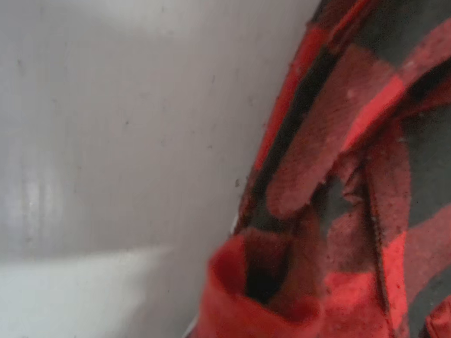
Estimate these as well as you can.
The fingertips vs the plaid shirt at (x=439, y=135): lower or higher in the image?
Lower.
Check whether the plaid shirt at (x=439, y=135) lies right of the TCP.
Yep.
